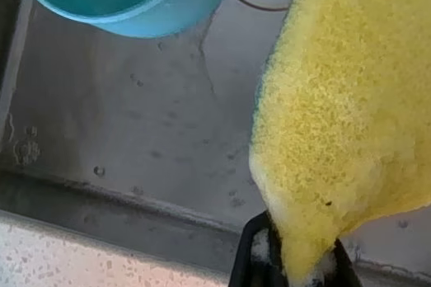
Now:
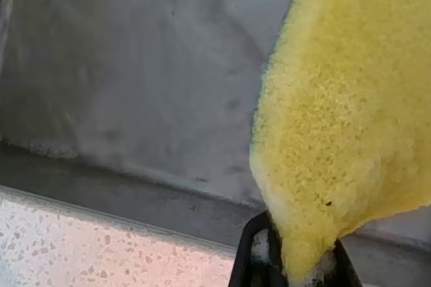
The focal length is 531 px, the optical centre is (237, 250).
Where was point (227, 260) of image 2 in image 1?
[221, 284]
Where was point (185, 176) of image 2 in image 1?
[183, 205]
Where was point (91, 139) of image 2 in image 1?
[94, 170]
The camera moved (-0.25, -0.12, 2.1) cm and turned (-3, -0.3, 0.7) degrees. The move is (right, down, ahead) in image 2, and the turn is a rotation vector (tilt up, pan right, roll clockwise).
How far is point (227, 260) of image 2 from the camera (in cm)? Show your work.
In image 1: (221, 284)
Lens distortion: small
Without the rotation = (221, 284) rotated by (3, 0.3, -0.7) degrees = (224, 256)
Disparity in y = 256 - 260 = -4 px, too small to triangulate
Estimated depth ~ 27.5 cm
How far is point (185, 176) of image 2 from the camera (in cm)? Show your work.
In image 1: (183, 205)
Lens distortion: small
Without the rotation = (183, 205) rotated by (3, 0.3, -0.7) degrees = (185, 178)
Disparity in y = 178 - 176 = 2 px, too small to triangulate
Estimated depth ~ 49.3 cm
